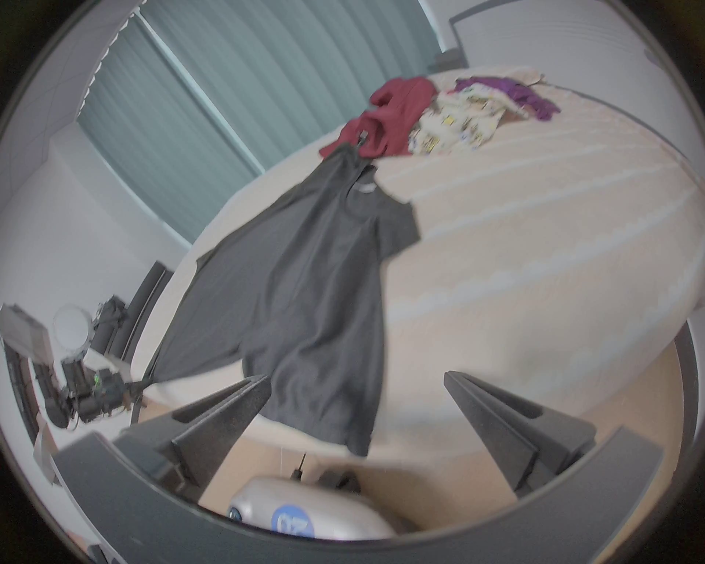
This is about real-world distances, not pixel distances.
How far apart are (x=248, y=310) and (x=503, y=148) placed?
0.447 meters

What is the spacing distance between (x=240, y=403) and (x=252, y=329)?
166 mm

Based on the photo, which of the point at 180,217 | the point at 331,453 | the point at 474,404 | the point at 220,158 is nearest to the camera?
the point at 474,404

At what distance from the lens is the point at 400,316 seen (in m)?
0.147

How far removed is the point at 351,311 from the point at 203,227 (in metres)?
2.684

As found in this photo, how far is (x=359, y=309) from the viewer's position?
0.535 ft

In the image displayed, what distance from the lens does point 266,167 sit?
149.2cm

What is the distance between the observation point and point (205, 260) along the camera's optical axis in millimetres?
510

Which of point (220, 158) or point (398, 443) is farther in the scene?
point (220, 158)

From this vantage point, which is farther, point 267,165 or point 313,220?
point 267,165

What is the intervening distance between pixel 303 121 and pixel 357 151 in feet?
4.633

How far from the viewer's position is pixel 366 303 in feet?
0.535

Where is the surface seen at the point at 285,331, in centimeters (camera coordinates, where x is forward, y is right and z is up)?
(18.4, -6.8, -5.0)

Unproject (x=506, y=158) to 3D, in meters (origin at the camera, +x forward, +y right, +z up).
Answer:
(0.191, 0.215, 0.173)

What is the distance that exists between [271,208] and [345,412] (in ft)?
1.550

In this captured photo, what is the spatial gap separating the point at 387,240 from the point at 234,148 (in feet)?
6.409

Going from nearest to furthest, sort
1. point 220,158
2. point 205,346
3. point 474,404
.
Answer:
1. point 474,404
2. point 205,346
3. point 220,158

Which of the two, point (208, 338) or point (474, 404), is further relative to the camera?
point (208, 338)

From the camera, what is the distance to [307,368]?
15.2 cm

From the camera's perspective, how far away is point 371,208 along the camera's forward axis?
0.247 metres

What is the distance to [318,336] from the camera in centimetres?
16.2

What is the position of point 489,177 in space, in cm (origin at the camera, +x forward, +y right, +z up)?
(18.6, 16.9, 12.9)

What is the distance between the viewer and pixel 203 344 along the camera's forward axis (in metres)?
0.253
